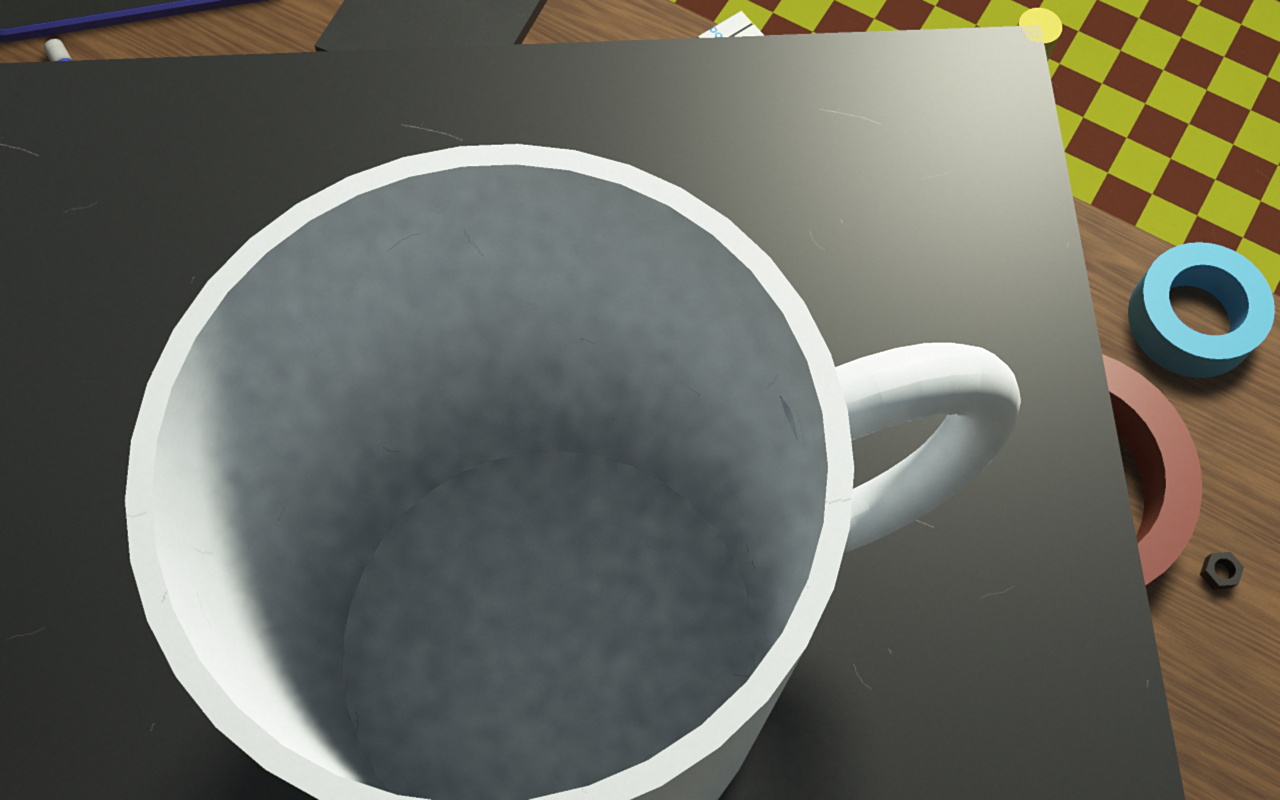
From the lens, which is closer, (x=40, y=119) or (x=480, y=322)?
(x=480, y=322)

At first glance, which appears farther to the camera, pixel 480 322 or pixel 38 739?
pixel 38 739

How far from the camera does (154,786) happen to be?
25.3cm

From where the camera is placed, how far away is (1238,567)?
518 mm

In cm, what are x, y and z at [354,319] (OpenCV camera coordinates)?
(-4.2, -1.2, 19.7)

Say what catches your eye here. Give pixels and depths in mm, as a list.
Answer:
- nut (1228, 563): 521 mm

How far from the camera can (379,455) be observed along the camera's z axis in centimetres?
23.9

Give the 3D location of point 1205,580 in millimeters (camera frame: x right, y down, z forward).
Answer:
(218, 70, 522)

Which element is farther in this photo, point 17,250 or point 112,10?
point 112,10

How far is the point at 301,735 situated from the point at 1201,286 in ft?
1.594

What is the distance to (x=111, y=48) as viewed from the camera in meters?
0.617

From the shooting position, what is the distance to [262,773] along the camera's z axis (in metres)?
0.254

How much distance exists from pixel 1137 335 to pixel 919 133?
29.1 centimetres

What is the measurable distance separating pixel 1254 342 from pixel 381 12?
0.400m

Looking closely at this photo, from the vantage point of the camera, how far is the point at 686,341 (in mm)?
203

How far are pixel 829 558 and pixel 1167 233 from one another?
1363mm

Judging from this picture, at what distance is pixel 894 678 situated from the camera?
0.853 feet

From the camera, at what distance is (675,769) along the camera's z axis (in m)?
0.145
